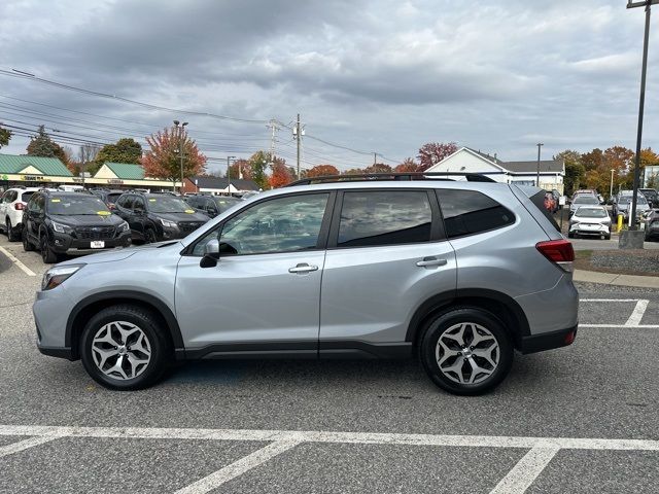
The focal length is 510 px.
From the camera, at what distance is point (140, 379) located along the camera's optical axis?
4191 mm

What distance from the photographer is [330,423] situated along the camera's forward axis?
3.67 m

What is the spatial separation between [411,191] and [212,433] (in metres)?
2.39

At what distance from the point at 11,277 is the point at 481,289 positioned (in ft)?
31.1

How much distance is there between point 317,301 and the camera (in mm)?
3980

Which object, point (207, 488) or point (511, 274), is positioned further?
point (511, 274)

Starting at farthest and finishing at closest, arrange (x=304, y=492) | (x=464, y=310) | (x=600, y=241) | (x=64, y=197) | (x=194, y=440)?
(x=600, y=241)
(x=64, y=197)
(x=464, y=310)
(x=194, y=440)
(x=304, y=492)

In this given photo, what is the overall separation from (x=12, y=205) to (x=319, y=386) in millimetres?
15420

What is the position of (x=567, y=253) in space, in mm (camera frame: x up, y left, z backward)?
(-53, -1884, -4059)

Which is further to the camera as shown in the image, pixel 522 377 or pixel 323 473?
pixel 522 377

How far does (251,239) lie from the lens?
418cm

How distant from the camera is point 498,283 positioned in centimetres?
396

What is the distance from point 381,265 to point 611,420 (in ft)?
6.55

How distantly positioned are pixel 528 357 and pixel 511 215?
178 cm

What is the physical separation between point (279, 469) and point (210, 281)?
157cm

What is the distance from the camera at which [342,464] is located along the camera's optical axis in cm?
311

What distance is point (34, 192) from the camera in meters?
15.0

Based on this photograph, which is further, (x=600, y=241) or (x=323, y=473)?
(x=600, y=241)

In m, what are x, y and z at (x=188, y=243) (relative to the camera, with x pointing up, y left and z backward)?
(0.03, 1.15, -4.20)

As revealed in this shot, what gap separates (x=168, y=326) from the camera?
4168 mm

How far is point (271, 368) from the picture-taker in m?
4.79

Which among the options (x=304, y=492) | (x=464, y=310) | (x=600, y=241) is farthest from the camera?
(x=600, y=241)

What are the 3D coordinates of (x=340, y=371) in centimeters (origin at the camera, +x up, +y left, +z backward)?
(-114, -10, -473)
